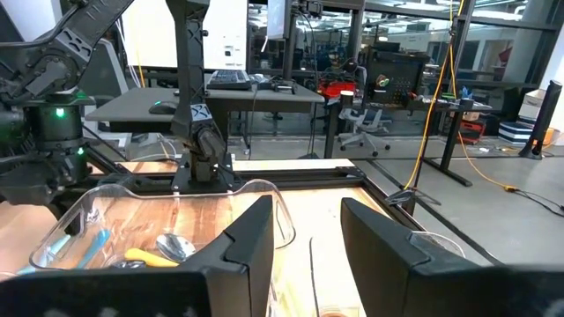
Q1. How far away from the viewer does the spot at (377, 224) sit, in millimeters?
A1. 79mm

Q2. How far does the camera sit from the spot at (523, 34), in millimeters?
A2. 4040mm

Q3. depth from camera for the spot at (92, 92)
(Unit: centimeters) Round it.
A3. 191cm

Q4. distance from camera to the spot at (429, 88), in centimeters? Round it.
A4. 248cm

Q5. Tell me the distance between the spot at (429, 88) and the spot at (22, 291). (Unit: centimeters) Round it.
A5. 283cm

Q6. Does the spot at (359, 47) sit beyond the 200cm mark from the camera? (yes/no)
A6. yes

